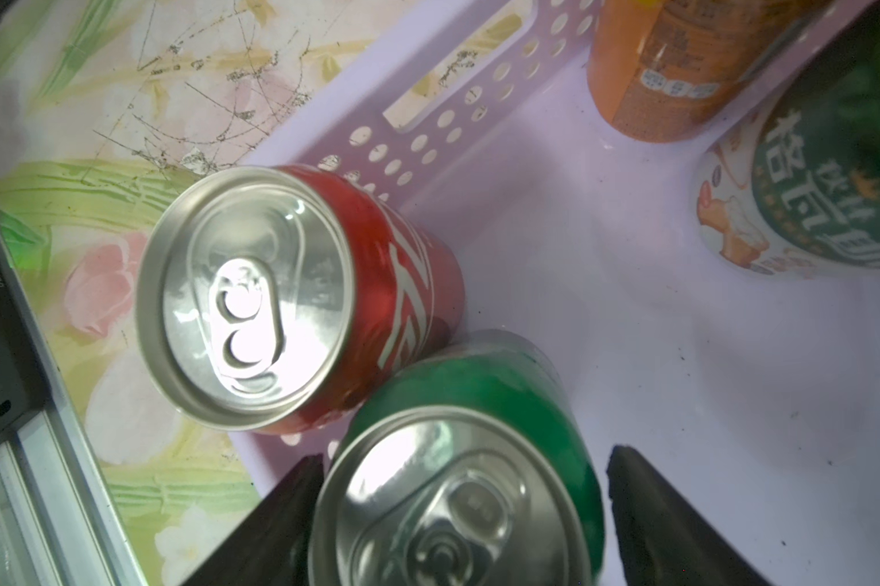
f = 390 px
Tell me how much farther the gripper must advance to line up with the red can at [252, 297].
1.1 centimetres
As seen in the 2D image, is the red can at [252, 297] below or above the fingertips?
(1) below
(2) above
2
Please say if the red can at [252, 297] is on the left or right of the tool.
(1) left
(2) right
1
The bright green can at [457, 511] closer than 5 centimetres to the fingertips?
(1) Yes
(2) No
1
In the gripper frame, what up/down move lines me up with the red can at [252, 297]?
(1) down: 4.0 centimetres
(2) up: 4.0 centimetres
2
